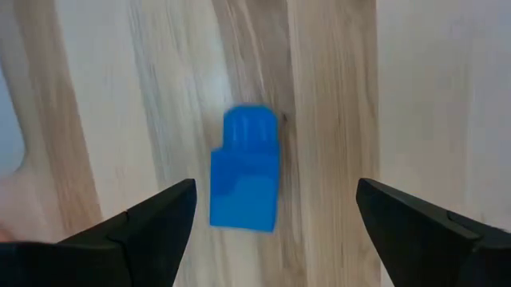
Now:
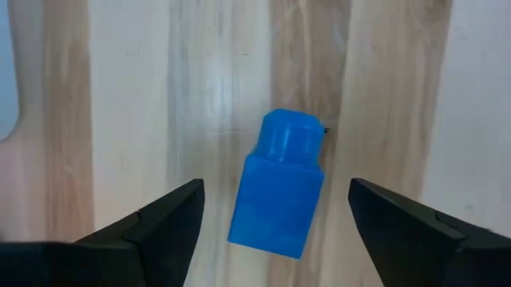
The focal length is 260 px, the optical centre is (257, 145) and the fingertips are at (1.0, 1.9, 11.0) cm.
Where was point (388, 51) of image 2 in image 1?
[327, 38]
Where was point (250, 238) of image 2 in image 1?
[227, 219]
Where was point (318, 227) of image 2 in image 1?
[294, 204]
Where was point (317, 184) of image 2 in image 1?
[275, 166]
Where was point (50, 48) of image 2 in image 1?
[39, 86]
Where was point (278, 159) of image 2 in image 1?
[240, 150]
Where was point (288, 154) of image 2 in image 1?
[249, 144]
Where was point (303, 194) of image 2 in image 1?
[264, 176]
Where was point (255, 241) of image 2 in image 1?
[232, 221]
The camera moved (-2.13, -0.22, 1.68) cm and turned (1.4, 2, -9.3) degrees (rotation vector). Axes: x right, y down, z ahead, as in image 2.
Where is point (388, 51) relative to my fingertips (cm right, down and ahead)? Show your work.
Match in image 1: (327, 38)
Lens distortion: small
Corrected for the turn = (327, 38) rotated by (-1.4, -2, 9.3) degrees = (332, 58)
Disparity in x = 332 − 388 = -56 px
Pixels from centre = 332 − 257 = 75 px
Depth = (focal length × move right − pixels from centre × move ahead) ÷ disparity = (260 × (-2.13) − 75 × 1.68) ÷ (-56) = (-553.8 − 126) ÷ (-56) = -679.8 ÷ (-56) = 12.1 cm
Right of the camera ≈ 6.2 cm
Down from the camera ≈ -4.5 cm
From the fingertips = (right, down, depth) − fingertips = (6.2, -4.5, 12.1) − (1.0, 1.9, 11.0) = (5.2, -6.4, 1.1) cm
Is that point where the fingertips would close? no
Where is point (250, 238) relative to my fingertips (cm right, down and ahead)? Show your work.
Match in image 1: (227, 219)
Lens distortion: small
Corrected for the turn = (227, 219) rotated by (-1.4, -2, 9.3) degrees = (205, 220)
Disparity in x = 205 − 250 = -45 px
Pixels from centre = 205 − 257 = -52 px
Depth = (focal length × move right − pixels from centre × move ahead) ÷ disparity = (260 × (-2.13) − (-52) × 1.68) ÷ (-45) = (-553.8 − (-87.36)) ÷ (-45) = -466.44 ÷ (-45) = 10.4 cm
Right of the camera = (x − centre x) × depth ÷ focal length = (250 − 257) × 10.4 ÷ 260 = -0.3 cm
Down from the camera = (y − centre y) × depth ÷ focal length = (238 − 145) × 10.4 ÷ 260 = 3.7 cm
From the fingertips = (right, down, depth) − fingertips = (-0.3, 3.7, 10.4) − (1.0, 1.9, 11.0) = (-1.3, 1.8, -0.6) cm
Is that point where the fingertips would close? maybe
